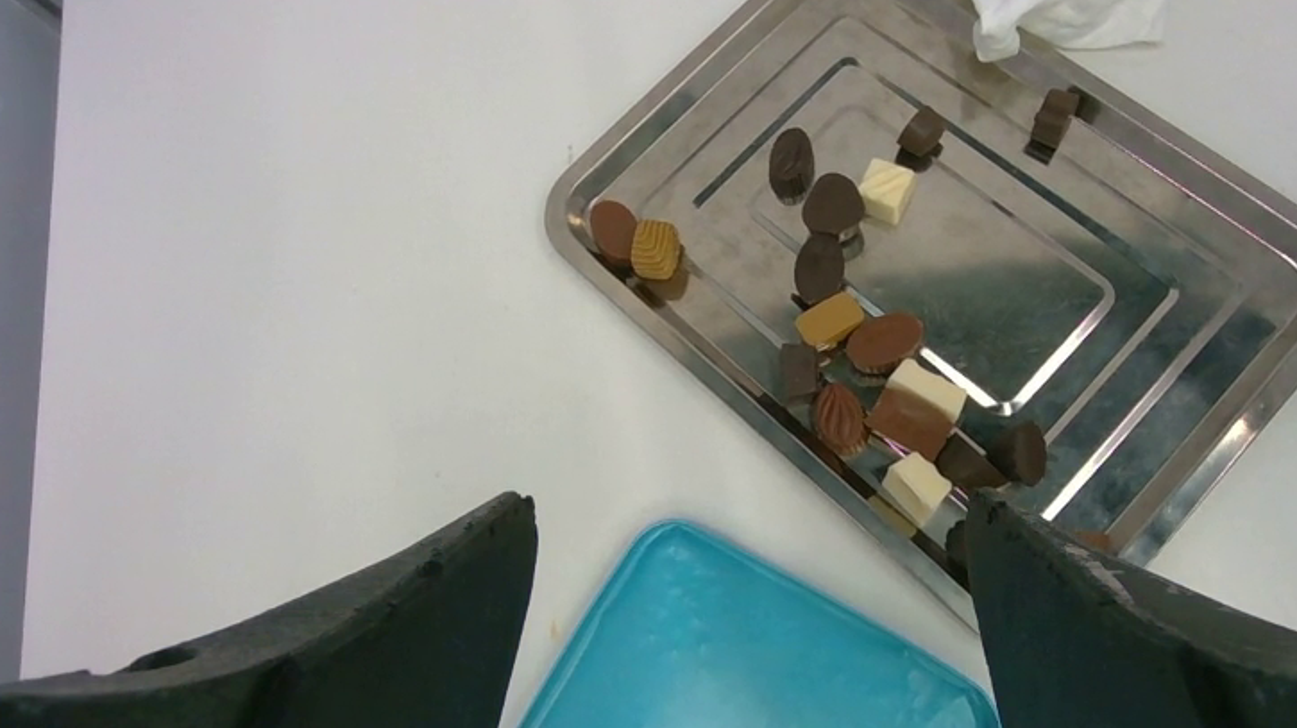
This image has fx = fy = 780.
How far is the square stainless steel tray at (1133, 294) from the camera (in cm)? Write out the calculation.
Actual size ≈ 35.0 cm
Edges: (716, 33), (1213, 483)
Size in pixels = sqrt((1213 - 716)^2 + (483 - 33)^2) = 670 px
Distance from the camera = focal length * actual size / size in pixels = 780 * 35.0 / 670 = 40.7 cm
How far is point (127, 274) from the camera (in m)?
0.452
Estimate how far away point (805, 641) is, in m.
0.348
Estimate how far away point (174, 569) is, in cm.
39.7
